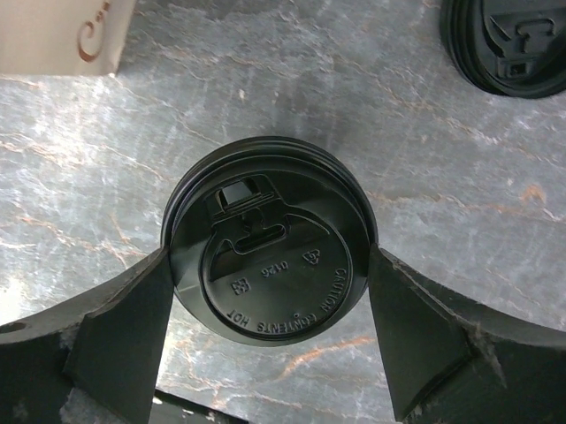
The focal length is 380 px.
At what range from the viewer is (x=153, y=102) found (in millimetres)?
222

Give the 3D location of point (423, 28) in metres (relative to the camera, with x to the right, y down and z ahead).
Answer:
(0.082, -0.108, 0.225)

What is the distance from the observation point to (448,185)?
261 millimetres

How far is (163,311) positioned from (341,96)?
167 millimetres

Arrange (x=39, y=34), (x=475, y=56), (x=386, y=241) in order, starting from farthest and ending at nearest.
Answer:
(x=386, y=241) → (x=475, y=56) → (x=39, y=34)

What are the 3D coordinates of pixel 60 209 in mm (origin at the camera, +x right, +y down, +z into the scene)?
(-140, -1, 237)

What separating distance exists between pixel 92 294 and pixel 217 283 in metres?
0.055

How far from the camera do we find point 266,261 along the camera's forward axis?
143 millimetres

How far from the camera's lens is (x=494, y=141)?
253 millimetres

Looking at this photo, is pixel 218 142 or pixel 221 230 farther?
pixel 218 142

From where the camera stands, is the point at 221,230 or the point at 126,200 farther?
the point at 126,200

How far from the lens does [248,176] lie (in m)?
0.134

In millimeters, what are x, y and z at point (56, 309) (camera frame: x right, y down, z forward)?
(-52, 22, 85)

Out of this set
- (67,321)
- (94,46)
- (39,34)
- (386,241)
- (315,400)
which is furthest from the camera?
(315,400)

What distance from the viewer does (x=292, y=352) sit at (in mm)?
293

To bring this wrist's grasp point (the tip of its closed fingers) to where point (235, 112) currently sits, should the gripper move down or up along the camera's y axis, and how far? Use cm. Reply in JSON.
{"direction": "up", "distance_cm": 7.7}

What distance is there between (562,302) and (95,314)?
0.350 metres

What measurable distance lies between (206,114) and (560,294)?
0.302 metres

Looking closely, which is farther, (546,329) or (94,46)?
(94,46)

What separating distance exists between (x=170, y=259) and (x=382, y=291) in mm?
75

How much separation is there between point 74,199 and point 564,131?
0.322m

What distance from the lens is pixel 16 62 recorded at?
117mm

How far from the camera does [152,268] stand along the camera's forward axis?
0.383ft

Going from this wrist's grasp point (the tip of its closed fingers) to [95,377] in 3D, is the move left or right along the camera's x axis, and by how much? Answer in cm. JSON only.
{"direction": "left", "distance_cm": 3.4}

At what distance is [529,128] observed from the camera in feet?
0.830

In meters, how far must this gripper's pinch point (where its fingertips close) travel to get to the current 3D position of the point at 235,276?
0.016

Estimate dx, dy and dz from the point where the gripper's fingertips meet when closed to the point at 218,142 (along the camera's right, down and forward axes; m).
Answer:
(-0.035, -0.060, 0.084)
